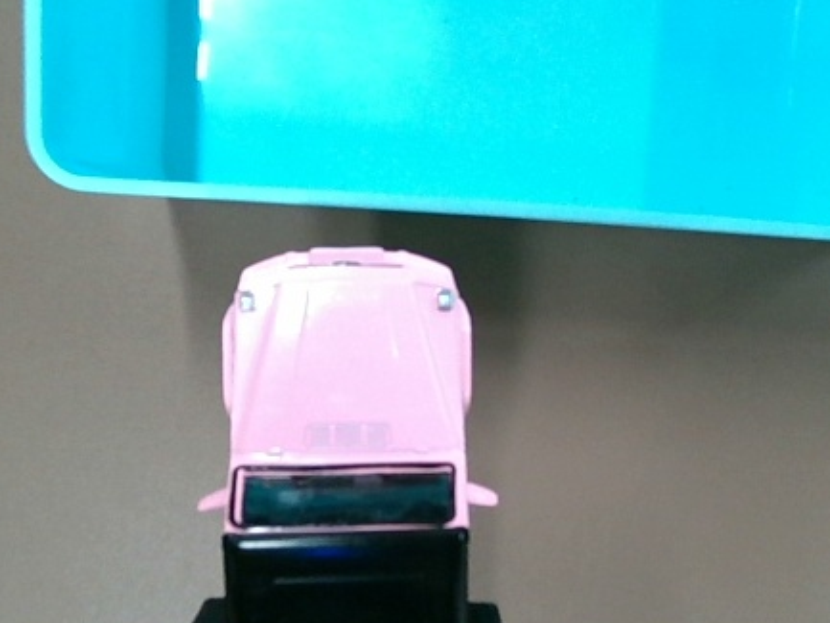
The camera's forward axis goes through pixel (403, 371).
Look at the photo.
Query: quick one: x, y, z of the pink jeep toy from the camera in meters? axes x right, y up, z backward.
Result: (-0.012, 0.007, -0.150)
